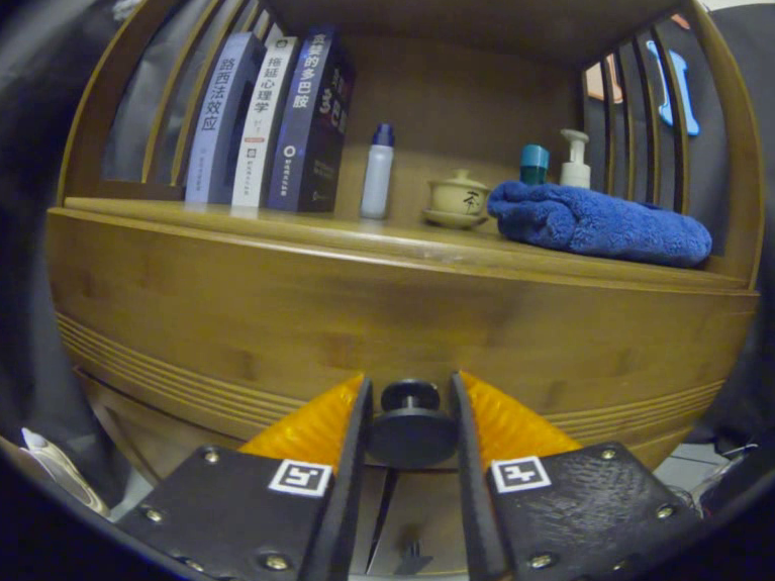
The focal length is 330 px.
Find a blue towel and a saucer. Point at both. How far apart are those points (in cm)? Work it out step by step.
Blue towel: pixel (552, 216), depth ≈ 21.6 cm
Saucer: pixel (449, 218), depth ≈ 39.3 cm
Offset in the image plane ≈ 5.8 cm
Depth offset = 39.3 − 21.6 = 17.7 cm
Total distance = √(offset in the image plane² + depth offset²) = √(5.8² + 17.7²) = 18.6 cm
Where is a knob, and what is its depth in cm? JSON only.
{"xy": [412, 430], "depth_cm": 10.8}
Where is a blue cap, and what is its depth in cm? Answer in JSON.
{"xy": [534, 153], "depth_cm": 40.6}
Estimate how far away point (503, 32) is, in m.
0.399
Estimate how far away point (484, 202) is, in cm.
39.6
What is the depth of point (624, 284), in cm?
14.7
